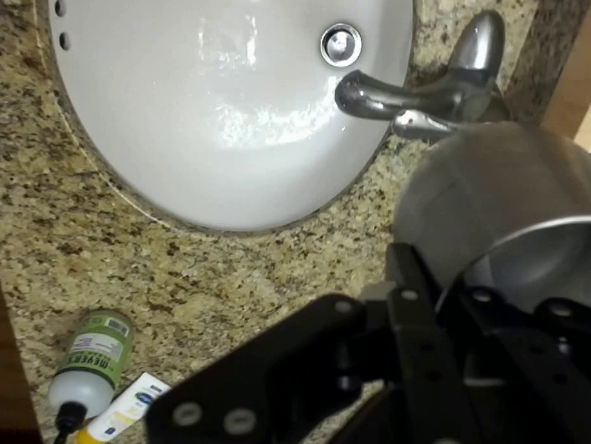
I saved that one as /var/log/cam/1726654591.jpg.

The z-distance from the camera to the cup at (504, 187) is 13 cm.
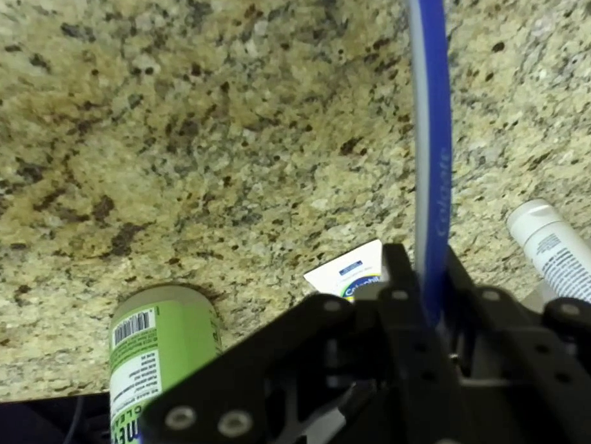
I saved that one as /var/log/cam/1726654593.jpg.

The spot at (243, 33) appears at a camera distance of 20 cm.
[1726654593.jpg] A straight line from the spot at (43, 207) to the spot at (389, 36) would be 18 cm long.
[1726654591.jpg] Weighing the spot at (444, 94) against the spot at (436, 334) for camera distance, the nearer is the spot at (436, 334).
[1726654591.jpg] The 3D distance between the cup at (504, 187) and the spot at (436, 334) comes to 6 cm.
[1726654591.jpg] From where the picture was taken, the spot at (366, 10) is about 57 cm away.
